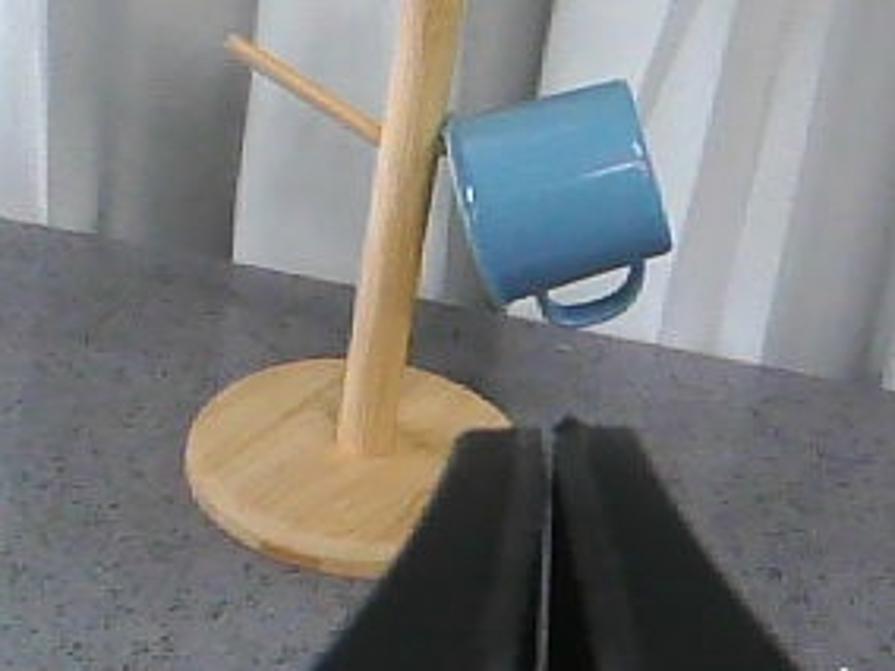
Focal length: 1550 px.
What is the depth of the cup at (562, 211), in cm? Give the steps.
Physical span ≈ 6.8 cm
Opposite edges: (469, 235), (658, 187)
Apparent span = √((658 - 469)² + (235 - 187)²) = 195 px
Distance = focal length × physical span / apparent span = 1550 × 6.8 / 195 = 54.1 cm
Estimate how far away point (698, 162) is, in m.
0.694
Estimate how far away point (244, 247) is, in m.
0.757
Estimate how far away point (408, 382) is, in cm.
64.2
